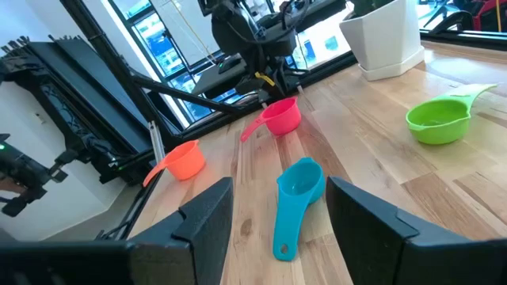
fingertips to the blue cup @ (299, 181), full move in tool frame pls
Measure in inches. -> Right by 1.8 in; down by 4.6 in; forward by 8.6 in
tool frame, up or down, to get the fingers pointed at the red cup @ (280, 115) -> Down
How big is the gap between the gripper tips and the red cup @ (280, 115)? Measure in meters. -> 0.398 m
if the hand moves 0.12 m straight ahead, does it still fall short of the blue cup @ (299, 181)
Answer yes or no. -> Yes
